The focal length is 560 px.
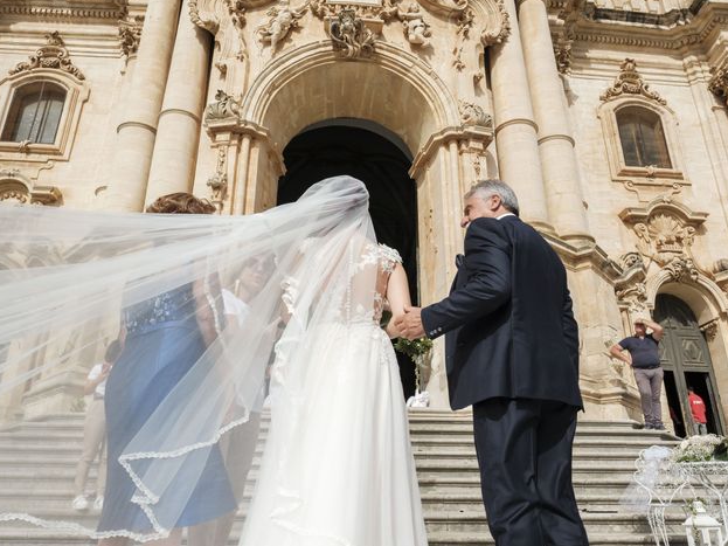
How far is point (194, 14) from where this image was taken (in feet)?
36.5

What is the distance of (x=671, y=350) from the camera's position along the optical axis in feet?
40.7

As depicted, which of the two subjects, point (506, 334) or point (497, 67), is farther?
point (497, 67)

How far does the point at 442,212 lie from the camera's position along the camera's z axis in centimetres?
1032

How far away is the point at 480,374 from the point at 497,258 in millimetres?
592

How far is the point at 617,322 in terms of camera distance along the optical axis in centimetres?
1052

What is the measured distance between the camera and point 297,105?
38.6 ft

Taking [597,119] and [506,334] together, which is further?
[597,119]

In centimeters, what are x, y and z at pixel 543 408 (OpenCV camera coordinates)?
(90, 68, 283)

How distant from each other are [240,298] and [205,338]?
337mm

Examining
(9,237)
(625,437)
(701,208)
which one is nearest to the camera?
(9,237)

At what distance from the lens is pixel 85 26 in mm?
14240

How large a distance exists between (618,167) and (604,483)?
987 cm

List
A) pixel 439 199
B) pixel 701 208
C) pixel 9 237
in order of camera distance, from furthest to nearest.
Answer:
1. pixel 701 208
2. pixel 439 199
3. pixel 9 237

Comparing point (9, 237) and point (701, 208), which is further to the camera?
point (701, 208)

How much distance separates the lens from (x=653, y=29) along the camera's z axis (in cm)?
1506

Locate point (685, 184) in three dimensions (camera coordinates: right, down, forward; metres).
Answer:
(7.62, -2.10, 13.37)

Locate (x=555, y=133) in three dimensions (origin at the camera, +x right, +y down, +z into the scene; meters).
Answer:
(3.97, -2.88, 11.69)

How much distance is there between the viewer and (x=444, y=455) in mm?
5939

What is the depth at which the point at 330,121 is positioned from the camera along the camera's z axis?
41.9 feet

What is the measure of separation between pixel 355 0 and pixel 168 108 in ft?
14.4

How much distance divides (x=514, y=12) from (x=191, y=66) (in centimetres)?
707

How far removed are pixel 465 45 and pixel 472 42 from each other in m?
0.16
